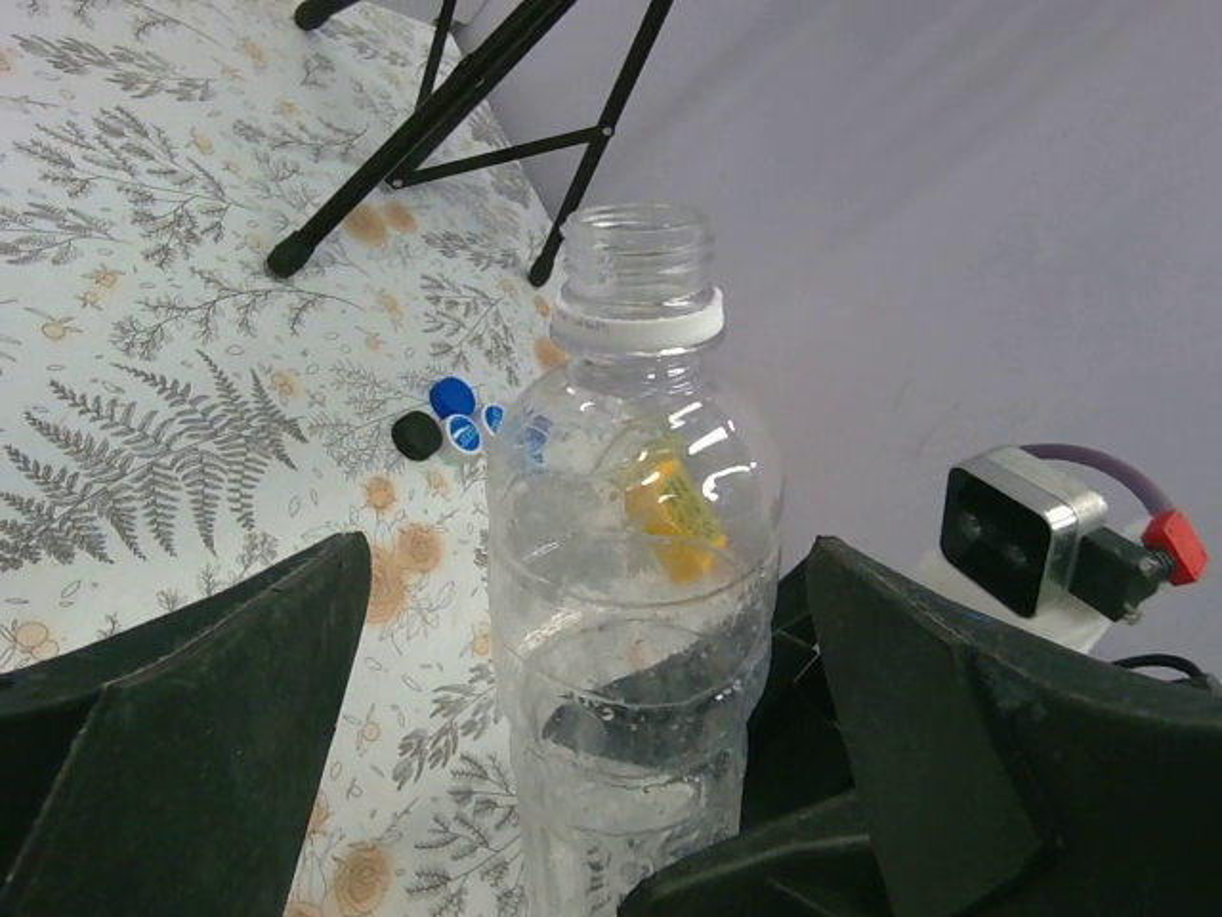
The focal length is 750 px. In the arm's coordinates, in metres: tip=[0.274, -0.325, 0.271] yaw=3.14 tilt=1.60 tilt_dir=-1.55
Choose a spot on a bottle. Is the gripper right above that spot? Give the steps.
Bottle: at (617, 597)
Spot straight below the gripper: (589, 556)
Error right in the picture ≈ 0.004 m
Error up in the picture ≈ -0.010 m
Picture right, in the arm's axes = (cos(yaw), sin(yaw)) = (cos(3.14), sin(3.14)) = (-1.000, 0.002)
Picture up, in the arm's axes = (-sin(yaw), cos(yaw)) = (-0.002, -1.000)
Move = error right · picture right + error up · picture up = 0.004 · (-1.000, 0.002) + (-0.010) · (-0.002, -1.000) = (-0.004, 0.010) m
Target = tip + move = (0.274, -0.325) + (-0.004, 0.010) = (0.270, -0.315) m
Length of the move = √((-0.004)² + 0.010²) = 0.011 m
Lined up (within 0.02 m)? 0.011 < 0.02, so yes
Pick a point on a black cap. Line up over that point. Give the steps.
Black cap: at (417, 434)
Spot straight below the gripper: (589, 556)
Error right in the picture ≈ 0.075 m (measured in the arm's xy plane; from this camera angle, the point appears left of the landing spot)
Error up in the picture ≈ 0.232 m
Picture right, in the arm's axes = (cos(yaw), sin(yaw)) = (cos(3.14), sin(3.14)) = (-1.000, 0.002)
Picture up, in the arm's axes = (-sin(yaw), cos(yaw)) = (-0.002, -1.000)
Move = error right · picture right + error up · picture up = 0.075 · (-1.000, 0.002) + 0.232 · (-0.002, -1.000) = (-0.075, -0.232) m
Target = tip + move = (0.274, -0.325) + (-0.075, -0.232) = (0.199, -0.557) m
Length of the move = √((-0.075)² + (-0.232)²) = 0.244 m
Lined up to begin with (within 0.02 m)? 0.244 ≥ 0.02, so no
